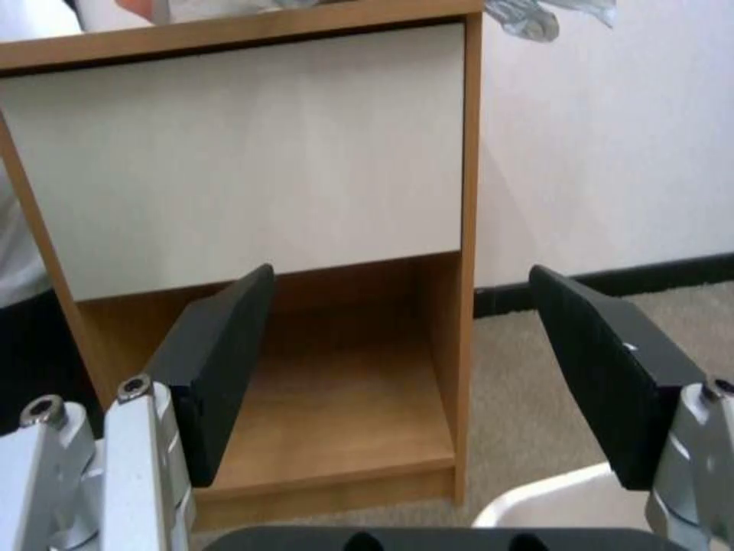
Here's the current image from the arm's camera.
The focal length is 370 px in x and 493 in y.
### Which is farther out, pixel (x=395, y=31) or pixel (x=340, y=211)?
Pixel (x=340, y=211) is further.

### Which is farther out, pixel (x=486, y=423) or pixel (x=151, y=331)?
Pixel (x=486, y=423) is further.

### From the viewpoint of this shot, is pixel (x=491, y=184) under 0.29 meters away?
No.

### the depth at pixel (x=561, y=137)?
0.633 meters from the camera.

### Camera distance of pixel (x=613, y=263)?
Pixel (x=613, y=263) sits about 0.721 meters away.

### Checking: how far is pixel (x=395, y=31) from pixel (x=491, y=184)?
That's roughly 0.438 meters.

